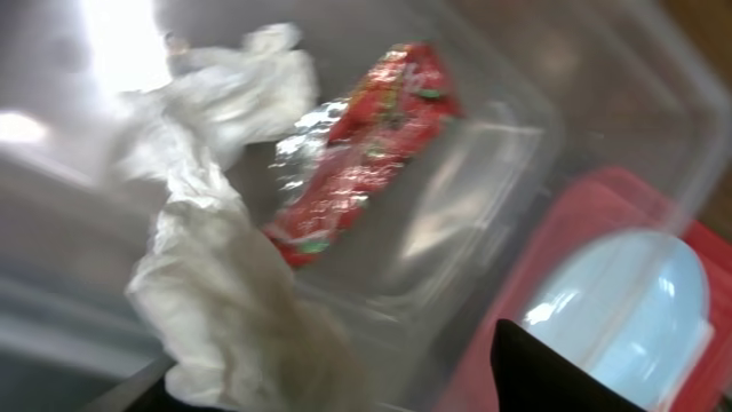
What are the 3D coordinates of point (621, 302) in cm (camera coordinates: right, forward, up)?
(21.2, 30.5, -7.9)

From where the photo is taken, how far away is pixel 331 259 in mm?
223

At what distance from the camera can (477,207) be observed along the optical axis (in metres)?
0.241

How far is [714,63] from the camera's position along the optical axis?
27.8cm

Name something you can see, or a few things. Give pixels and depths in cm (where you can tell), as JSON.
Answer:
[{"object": "red snack wrapper", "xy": [366, 150], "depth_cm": 19.8}, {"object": "crumpled white tissue", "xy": [230, 275]}]

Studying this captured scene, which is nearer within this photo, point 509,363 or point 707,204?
point 509,363

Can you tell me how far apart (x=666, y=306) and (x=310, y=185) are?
1.067ft

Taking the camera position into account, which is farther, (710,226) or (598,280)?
(710,226)

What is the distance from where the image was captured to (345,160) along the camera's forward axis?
19.5 centimetres

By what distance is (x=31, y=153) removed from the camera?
171mm

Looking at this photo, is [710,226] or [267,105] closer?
[267,105]

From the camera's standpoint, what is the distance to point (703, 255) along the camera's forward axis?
0.320 meters

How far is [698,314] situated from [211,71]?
41.2 cm

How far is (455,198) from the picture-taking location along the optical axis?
0.773ft

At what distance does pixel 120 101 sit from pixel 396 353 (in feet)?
0.726

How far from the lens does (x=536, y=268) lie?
0.873ft

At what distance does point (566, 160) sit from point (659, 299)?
0.554ft

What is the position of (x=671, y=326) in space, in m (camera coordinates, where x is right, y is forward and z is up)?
(0.266, 0.319, -0.104)
